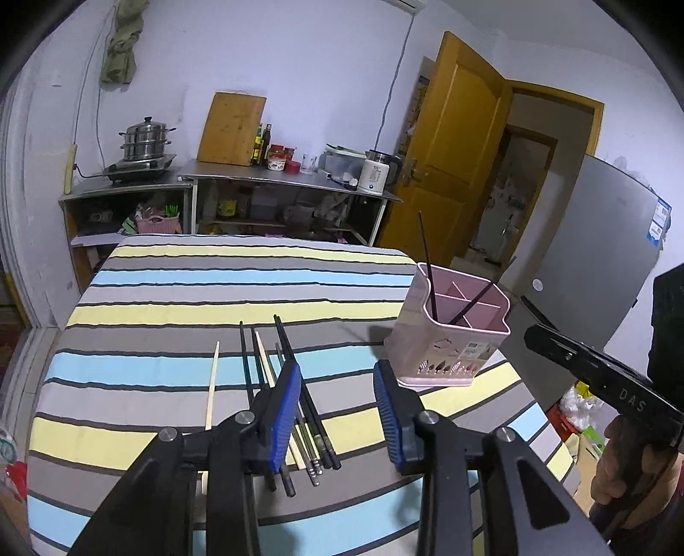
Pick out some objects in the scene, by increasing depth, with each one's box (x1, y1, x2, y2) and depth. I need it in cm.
1. wooden chopstick: [255, 331, 306, 470]; 22.4 cm
2. black chopstick: [274, 315, 341, 470]; 23.0 cm
3. pink utensil holder: [384, 263, 510, 387]; 31.1 cm
4. pink plastic basket: [136, 216, 179, 234]; 95.8 cm
5. wooden cutting board: [197, 92, 266, 166]; 116.0 cm
6. white electric kettle: [357, 150, 403, 196]; 125.2 cm
7. wooden door: [379, 32, 512, 266]; 130.3 cm
8. clear plastic container: [324, 147, 366, 181]; 140.7 cm

